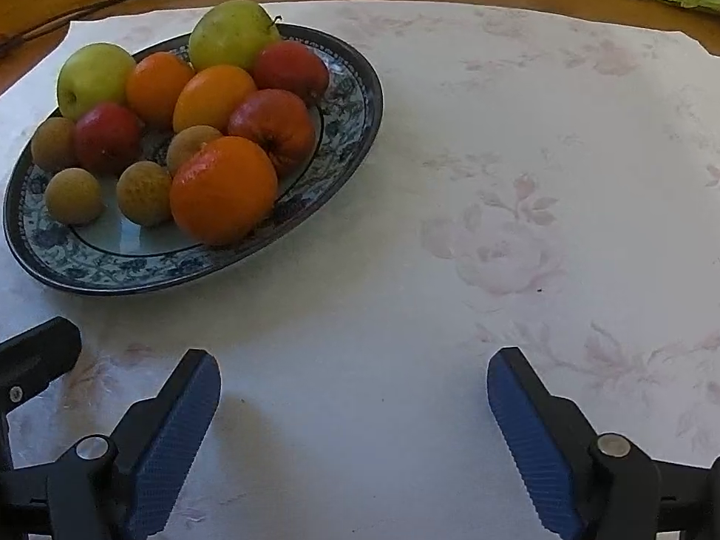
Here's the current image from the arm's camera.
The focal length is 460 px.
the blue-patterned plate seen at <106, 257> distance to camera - 15.0cm
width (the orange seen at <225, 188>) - 3.5cm
